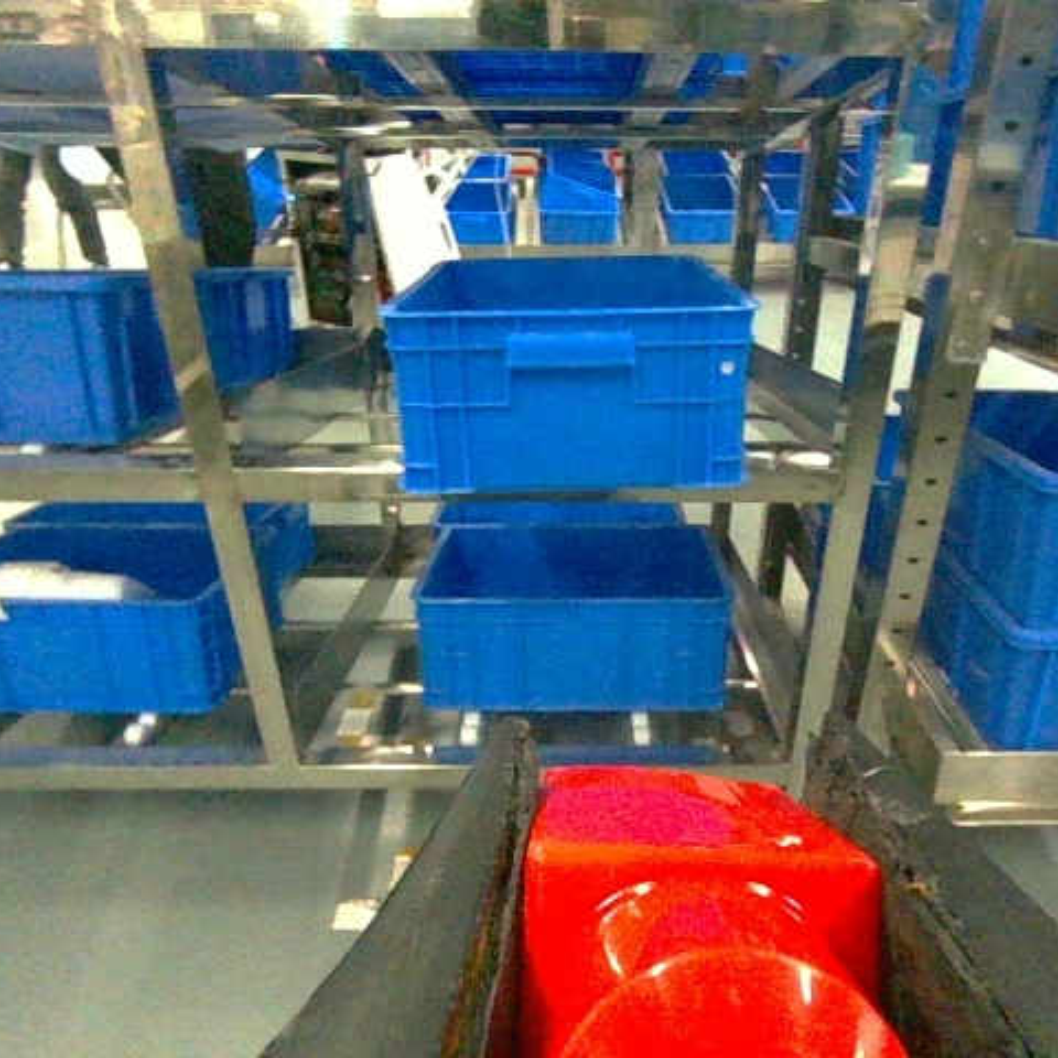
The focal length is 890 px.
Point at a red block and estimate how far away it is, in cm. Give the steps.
Position in the image: (702, 920)
Opposite edges: (525, 913), (880, 913)
Size in the image = 880 - 525 = 355 px
True size ≈ 2.8 cm
Depth = focal length * true size / size in the image = 890 * 2.8 / 355 = 7.0 cm
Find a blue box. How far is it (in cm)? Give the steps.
Position in the image: (560, 618)
Opposite edges: (419, 619), (728, 619)
Size in the image = 728 - 419 = 309 px
True size ≈ 39.9 cm
Depth = focal length * true size / size in the image = 890 * 39.9 / 309 = 114.9 cm
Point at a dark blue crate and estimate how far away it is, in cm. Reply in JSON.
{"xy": [148, 655], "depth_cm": 115.5}
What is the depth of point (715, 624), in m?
1.152
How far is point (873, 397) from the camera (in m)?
0.861
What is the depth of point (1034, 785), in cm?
101.7
